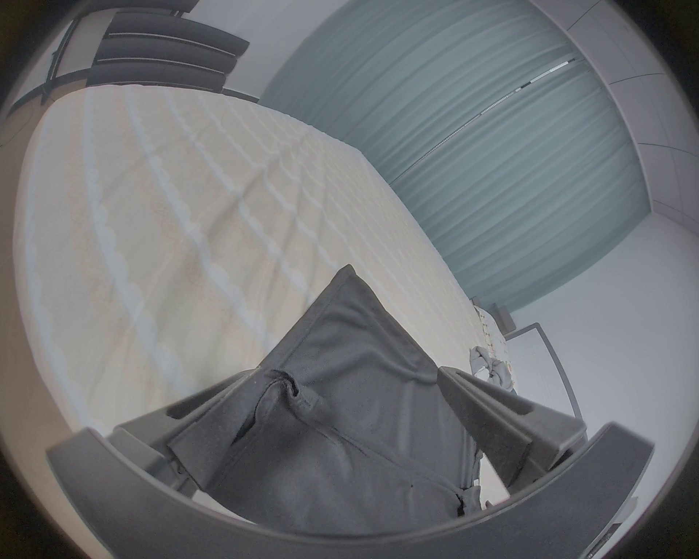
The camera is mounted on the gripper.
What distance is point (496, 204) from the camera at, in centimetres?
approx. 118.9 cm

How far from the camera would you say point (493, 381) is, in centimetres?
approx. 49.2 cm

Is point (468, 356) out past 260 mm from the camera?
yes

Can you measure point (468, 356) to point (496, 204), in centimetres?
approx. 127.0 cm

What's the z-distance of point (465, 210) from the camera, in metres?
approx. 1.310 m

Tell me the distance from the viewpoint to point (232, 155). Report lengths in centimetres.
approx. 23.2 cm

